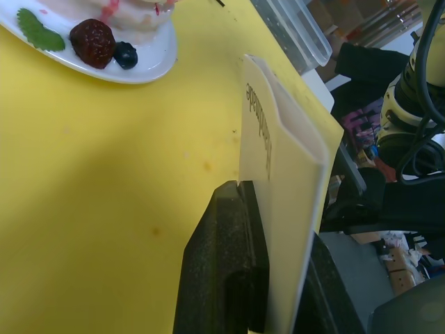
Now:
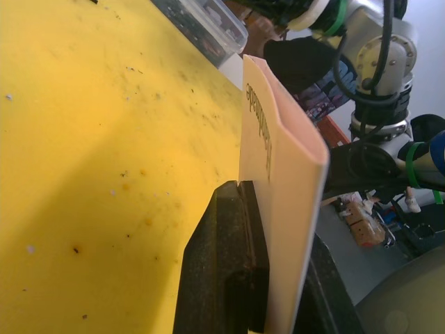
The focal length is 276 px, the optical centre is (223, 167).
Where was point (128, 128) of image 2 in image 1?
[236, 103]
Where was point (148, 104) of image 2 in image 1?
hidden
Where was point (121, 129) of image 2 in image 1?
[232, 102]
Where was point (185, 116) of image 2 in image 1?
hidden
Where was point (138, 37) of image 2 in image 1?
[246, 38]
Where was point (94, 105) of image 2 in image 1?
[217, 80]
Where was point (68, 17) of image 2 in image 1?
[205, 13]
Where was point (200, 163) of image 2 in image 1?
hidden
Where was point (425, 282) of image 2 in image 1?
out of view
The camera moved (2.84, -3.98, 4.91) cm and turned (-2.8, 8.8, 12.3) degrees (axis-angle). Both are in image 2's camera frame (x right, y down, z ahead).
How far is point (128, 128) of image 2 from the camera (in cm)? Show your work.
Match in image 1: (236, 103)
Lens distortion: small
Corrected for the turn = (236, 103) rotated by (2.8, -8.8, -12.3) degrees = (178, 91)
Disparity in x = 178 - 128 = 50 px
Pixels from centre = 178 - 223 = -45 px
Depth = (focal length · move right - pixels from centre · move ahead) / disparity = (276 · 2.84 - (-45) · 4.91) / 50 = (783.84 - (-220.95)) / 50 = 1004.79 / 50 = 20.1 cm
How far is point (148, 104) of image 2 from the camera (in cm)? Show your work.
Match in image 1: hidden, so can't triangulate
Depth ≈ 23.2 cm
